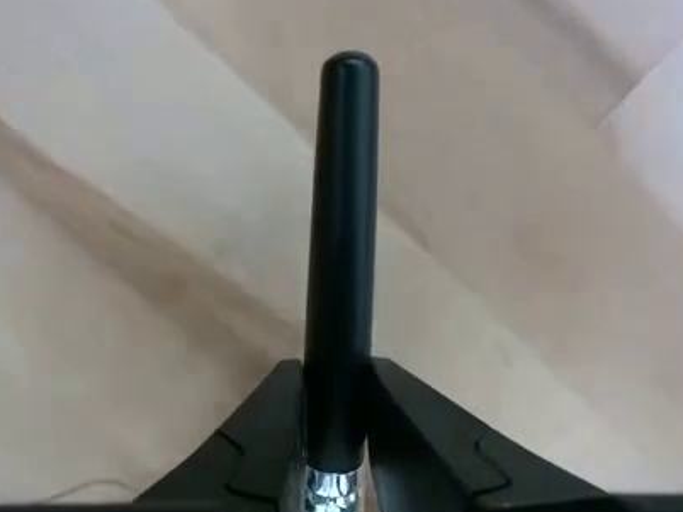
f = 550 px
Prompt: If you slide a sheet of paper down over the printed photo from its top edge, which of the black-handled brush near (342,232) or the silver ferrule near (330,487) gets hidden first?
Response: the black-handled brush

Prompt: If the image is read out row by row starting from the top, is the black-handled brush near (342,232) reached after the silver ferrule near (330,487)?
Response: no

